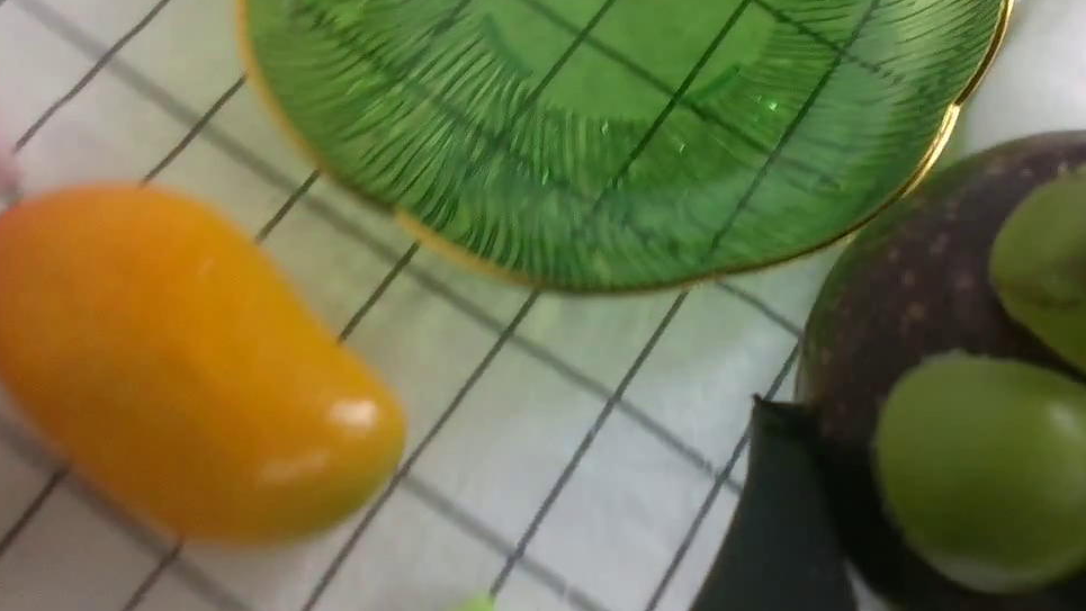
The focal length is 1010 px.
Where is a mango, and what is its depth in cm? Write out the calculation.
Position in the image: (164, 358)
Edges: (21, 202), (322, 529)
Apparent span = √((322 − 21)² + (529 − 202)²) = 444 px
Actual span ≈ 12.4 cm
Depth = focal length × actual span / apparent span = 1010 × 12.4 / 444 = 28.2 cm
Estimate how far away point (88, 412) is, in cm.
25.6
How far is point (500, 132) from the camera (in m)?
0.354
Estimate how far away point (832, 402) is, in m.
0.105
